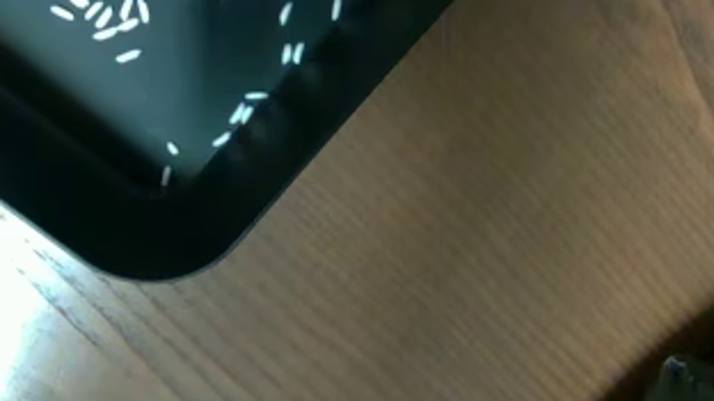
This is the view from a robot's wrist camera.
Camera distance of point column 239, row 113, in centimeters? 21
How much extra distance from the camera does point column 30, row 399 have compared with point column 337, row 106, in centimeters? 4
What's the camera depth reading for point column 648, row 301, in centimeters? 26
Distance of point column 458, row 104 from the lens, in centimeters? 23
depth from camera for point column 527, row 182
Answer in centimeters. 24
